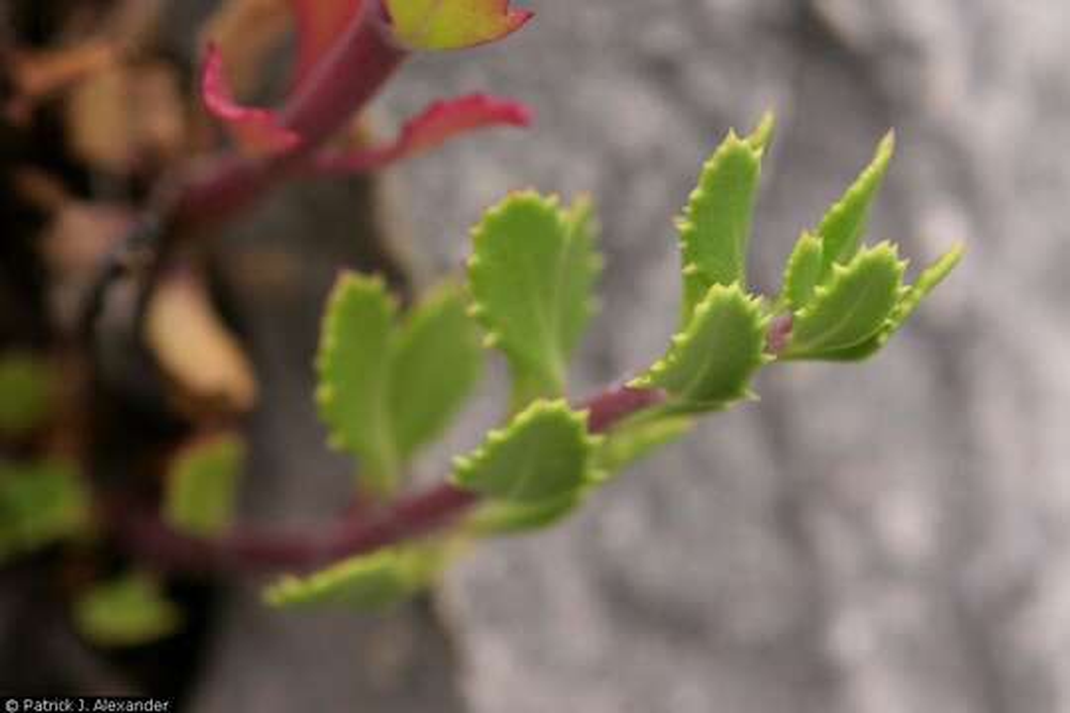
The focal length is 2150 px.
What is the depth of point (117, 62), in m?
0.21
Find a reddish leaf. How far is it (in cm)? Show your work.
Location: (430, 131)
Edges: (316, 169), (520, 103)
Size in pixels = √((520 - 316)² + (169 - 103)²) = 214 px
Physical size ≈ 1.7 cm
Depth = focal length × physical size / size in pixels = 2150 × 1.7 / 214 = 17.1 cm
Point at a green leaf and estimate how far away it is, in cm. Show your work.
Location: (359, 377)
Edges: (351, 274), (371, 490)
Size in pixels = √((371 - 351)² + (490 - 274)²) = 217 px
Physical size ≈ 1.8 cm
Depth = focal length × physical size / size in pixels = 2150 × 1.8 / 217 = 17.8 cm
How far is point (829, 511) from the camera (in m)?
0.23
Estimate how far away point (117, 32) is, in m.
0.22
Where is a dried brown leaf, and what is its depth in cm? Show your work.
Location: (197, 349)
Edges: (163, 282), (230, 412)
Size in pixels = √((230 - 163)² + (412 - 282)²) = 146 px
Physical size ≈ 1.4 cm
Depth = focal length × physical size / size in pixels = 2150 × 1.4 / 146 = 20.6 cm
